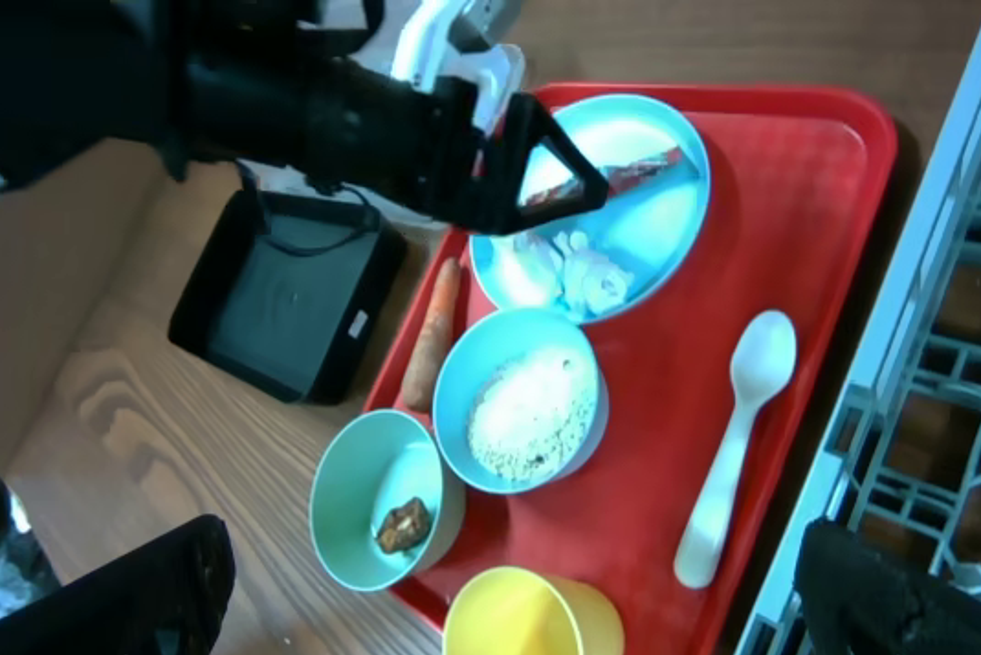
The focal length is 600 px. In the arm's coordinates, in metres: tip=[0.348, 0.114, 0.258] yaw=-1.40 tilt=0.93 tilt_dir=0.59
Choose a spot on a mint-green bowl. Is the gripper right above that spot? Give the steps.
Mint-green bowl: at (380, 468)
Spot straight below the gripper: (756, 567)
Error right in the picture ≈ -0.257 m
Error up in the picture ≈ 0.069 m
Picture right, in the arm's axes = (cos(yaw), sin(yaw)) = (cos(-1.40), sin(-1.40)) = (0.170, -0.985)
Picture up, in the arm's axes = (-sin(yaw), cos(yaw)) = (0.985, 0.170)
Move = error right · picture right + error up · picture up = -0.257 · (0.170, -0.985) + 0.069 · (0.985, 0.170) = (0.024, 0.265) m
New position = tip + move = (0.348, 0.114) + (0.024, 0.265) = (0.372, 0.379) m
Distance to move = √(0.024² + 0.265²) = 0.266 m
Lined up (within 0.02 m)? 0.266 ≥ 0.02, so no
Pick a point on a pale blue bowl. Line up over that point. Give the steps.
Pale blue bowl: at (510, 333)
Spot straight below the gripper: (756, 567)
Error right in the picture ≈ -0.135 m
Error up in the picture ≈ 0.148 m
Picture right, in the arm's axes = (cos(yaw), sin(yaw)) = (cos(-1.40), sin(-1.40)) = (0.170, -0.985)
Picture up, in the arm's axes = (-sin(yaw), cos(yaw)) = (0.985, 0.170)
Move = error right · picture right + error up · picture up = -0.135 · (0.170, -0.985) + 0.148 · (0.985, 0.170) = (0.123, 0.158) m
New position = tip + move = (0.348, 0.114) + (0.123, 0.158) = (0.471, 0.272) m
Distance to move = √(0.123² + 0.158²) = 0.200 m
Lined up to begin with (within 0.02 m)? 0.200 ≥ 0.02, so no
